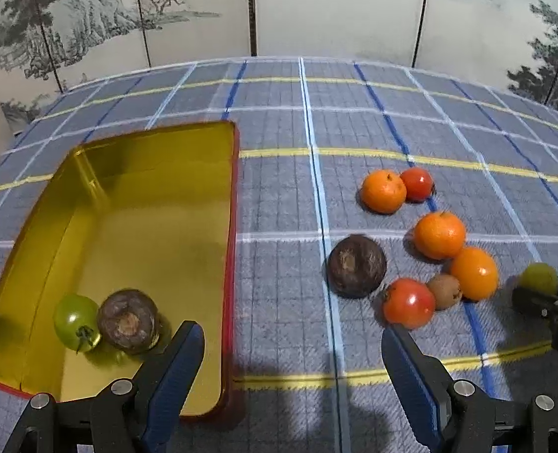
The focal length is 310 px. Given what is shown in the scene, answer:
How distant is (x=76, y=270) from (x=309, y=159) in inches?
9.53

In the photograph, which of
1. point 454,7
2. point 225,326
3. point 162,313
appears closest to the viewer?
point 225,326

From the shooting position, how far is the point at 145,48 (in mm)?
968

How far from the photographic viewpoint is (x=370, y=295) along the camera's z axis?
19.8 centimetres

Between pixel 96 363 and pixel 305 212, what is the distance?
0.653ft

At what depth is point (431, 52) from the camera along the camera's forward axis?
75.4 centimetres

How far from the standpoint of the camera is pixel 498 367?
0.499ft

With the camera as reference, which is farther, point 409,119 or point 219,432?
point 409,119

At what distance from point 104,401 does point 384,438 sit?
14.8cm

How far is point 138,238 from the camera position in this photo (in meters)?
0.235

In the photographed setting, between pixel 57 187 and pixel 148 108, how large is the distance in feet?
0.738

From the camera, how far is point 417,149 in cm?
31.8

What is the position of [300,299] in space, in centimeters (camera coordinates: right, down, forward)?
(1.4, 4.8, 19.8)

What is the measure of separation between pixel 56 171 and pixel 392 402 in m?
0.326

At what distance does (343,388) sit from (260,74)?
18.91 inches

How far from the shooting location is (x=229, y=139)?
10.56 inches

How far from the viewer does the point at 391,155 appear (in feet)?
1.008

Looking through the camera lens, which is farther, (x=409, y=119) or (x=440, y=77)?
(x=440, y=77)

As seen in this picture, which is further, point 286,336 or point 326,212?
point 326,212

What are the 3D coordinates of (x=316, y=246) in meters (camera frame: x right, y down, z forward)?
(0.028, 0.015, 0.227)

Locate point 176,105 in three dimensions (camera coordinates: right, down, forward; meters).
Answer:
(-0.150, -0.177, 0.403)

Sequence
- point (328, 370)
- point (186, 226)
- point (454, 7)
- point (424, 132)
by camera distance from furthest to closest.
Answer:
point (454, 7), point (424, 132), point (186, 226), point (328, 370)

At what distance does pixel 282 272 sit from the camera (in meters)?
0.213
